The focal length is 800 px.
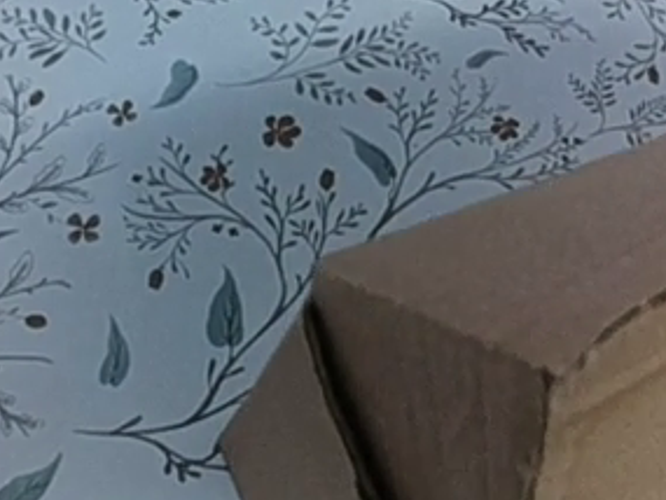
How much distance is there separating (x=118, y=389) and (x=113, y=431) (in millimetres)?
16

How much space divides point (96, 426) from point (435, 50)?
0.229 metres

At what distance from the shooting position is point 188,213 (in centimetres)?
31.6

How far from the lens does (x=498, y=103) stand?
36.6 centimetres

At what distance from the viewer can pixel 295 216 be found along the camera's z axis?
1.067 feet

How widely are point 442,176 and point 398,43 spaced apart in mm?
71

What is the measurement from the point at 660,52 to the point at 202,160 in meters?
0.254

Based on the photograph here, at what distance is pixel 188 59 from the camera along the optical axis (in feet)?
1.124

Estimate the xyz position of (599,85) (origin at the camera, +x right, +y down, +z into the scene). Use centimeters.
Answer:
(13.5, -8.2, 38.3)

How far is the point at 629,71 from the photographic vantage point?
39.1 cm

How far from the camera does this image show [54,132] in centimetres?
31.8

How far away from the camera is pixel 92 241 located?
11.98 inches

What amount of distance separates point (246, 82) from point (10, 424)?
0.175m

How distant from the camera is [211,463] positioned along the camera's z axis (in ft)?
0.928

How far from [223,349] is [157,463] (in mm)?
50

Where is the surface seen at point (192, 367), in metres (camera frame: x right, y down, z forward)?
(-0.052, 0.045, 0.294)

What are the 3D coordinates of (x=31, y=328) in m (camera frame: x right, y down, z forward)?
(-0.114, 0.031, 0.288)

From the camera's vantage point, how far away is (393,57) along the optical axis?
364 mm
